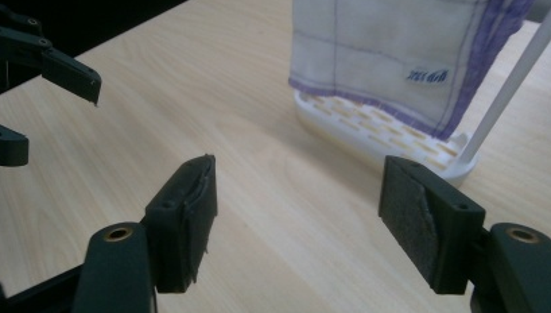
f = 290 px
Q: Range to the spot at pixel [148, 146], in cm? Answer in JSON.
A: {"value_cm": 29.5}
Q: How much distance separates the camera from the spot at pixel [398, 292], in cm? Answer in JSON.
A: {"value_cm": 19.0}
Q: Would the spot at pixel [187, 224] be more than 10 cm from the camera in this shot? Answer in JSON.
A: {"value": false}
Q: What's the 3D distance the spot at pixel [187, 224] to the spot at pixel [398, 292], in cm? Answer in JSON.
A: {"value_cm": 17.2}
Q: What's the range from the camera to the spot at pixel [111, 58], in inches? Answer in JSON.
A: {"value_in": 16.2}
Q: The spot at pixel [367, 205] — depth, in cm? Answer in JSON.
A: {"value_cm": 22.9}
